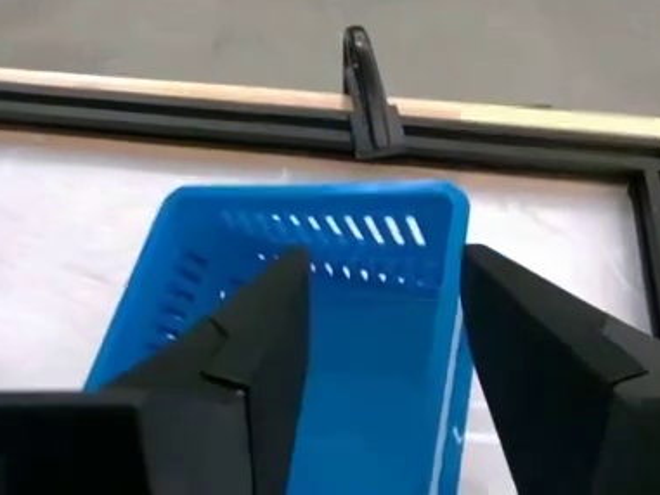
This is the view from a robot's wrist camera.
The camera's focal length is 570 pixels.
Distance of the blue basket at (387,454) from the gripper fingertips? 0.149 meters
